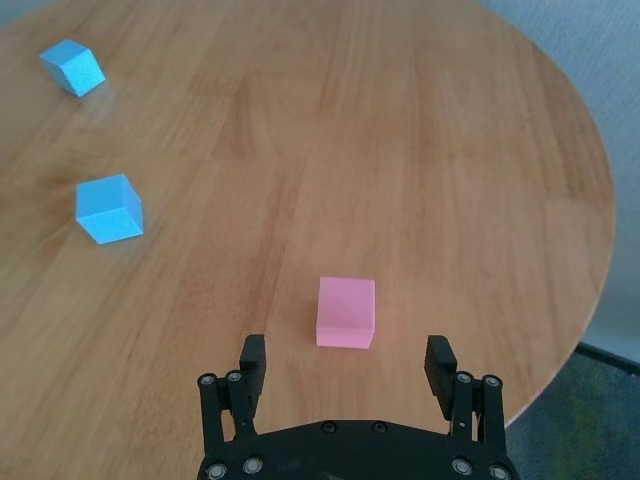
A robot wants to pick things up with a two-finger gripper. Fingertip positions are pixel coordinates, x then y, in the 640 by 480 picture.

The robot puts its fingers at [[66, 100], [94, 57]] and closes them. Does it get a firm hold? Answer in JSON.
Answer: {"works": true}

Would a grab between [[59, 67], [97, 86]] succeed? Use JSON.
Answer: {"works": true}

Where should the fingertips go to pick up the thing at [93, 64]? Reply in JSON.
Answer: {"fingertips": [[44, 93], [98, 56]]}

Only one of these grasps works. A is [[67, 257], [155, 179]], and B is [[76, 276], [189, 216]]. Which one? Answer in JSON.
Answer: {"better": "A", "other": "slips"}

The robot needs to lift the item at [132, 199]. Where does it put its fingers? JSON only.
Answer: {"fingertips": [[77, 226], [156, 207]]}

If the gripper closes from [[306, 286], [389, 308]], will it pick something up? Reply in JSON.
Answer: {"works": true}

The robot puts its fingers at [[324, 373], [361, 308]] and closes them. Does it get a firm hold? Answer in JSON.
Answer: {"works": false, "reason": "finger_hits_object"}

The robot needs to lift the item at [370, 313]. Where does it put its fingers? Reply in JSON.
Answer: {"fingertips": [[300, 315], [390, 323]]}

